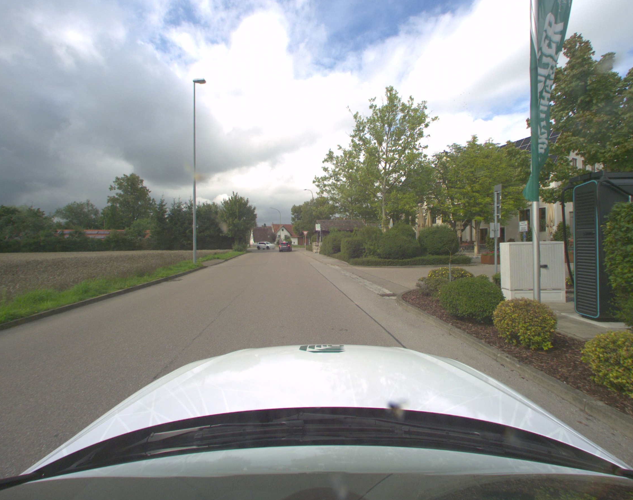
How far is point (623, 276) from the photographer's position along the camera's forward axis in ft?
10.4

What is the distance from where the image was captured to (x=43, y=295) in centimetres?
717

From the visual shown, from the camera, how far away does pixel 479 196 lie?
1975 cm

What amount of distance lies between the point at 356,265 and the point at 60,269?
13419 mm

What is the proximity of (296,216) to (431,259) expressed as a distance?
47595 millimetres

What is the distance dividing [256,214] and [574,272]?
145 feet

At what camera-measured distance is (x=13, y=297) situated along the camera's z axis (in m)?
7.37

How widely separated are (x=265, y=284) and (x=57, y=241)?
152ft

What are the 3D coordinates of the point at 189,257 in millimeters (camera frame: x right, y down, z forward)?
(-9709, 520, 20972)

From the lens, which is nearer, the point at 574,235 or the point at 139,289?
the point at 574,235

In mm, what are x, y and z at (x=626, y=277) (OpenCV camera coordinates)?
(3402, 295, 2984)

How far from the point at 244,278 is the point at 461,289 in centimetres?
956

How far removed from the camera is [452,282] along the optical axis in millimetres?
4875

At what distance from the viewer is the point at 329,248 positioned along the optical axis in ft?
76.1

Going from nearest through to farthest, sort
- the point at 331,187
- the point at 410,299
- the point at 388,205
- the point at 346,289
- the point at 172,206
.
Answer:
the point at 410,299 < the point at 346,289 < the point at 388,205 < the point at 331,187 < the point at 172,206

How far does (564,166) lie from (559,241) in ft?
13.3

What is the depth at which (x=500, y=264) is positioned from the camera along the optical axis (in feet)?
20.0

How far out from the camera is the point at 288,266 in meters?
17.5

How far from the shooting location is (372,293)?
7893 mm

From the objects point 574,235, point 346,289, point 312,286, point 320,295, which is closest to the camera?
point 574,235

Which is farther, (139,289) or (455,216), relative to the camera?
(455,216)

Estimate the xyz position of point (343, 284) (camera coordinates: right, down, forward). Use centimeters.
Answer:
(99, 120, 979)

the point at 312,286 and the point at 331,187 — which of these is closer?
the point at 312,286
